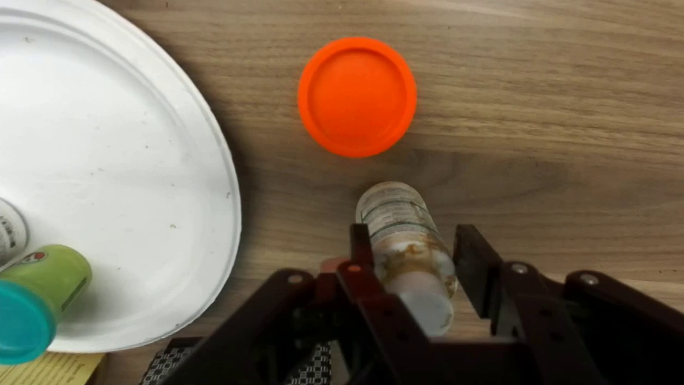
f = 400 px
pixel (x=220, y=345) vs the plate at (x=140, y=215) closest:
Pixel (x=220, y=345).
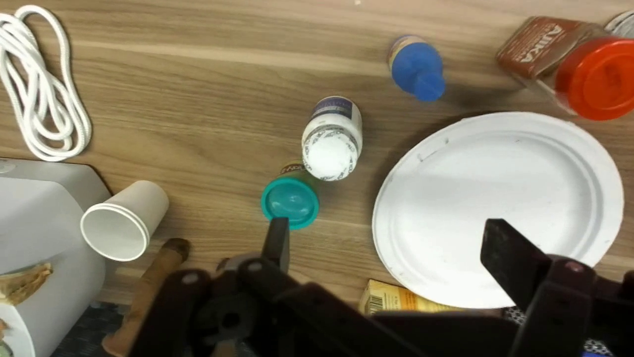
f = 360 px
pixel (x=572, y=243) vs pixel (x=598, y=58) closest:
Pixel (x=598, y=58).
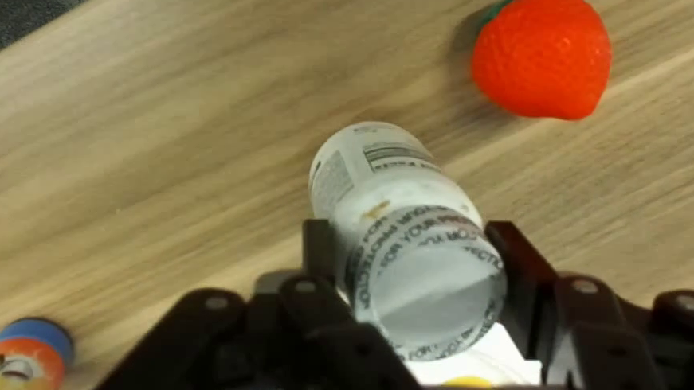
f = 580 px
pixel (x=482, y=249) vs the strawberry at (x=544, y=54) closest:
Pixel (x=482, y=249).
